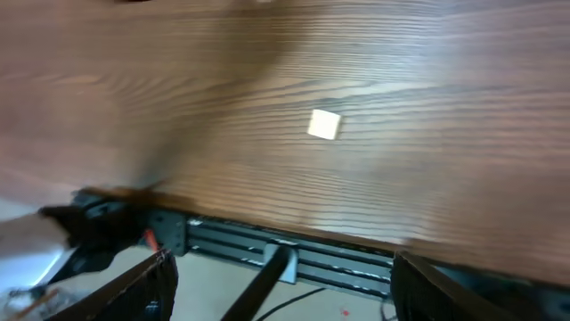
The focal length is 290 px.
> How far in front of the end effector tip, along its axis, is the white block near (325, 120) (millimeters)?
about 255 mm
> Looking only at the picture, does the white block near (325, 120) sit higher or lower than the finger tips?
higher
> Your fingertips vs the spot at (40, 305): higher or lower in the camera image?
higher
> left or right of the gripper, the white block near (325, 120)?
right
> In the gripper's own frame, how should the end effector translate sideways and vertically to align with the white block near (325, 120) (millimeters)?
49 mm right; 29 mm down
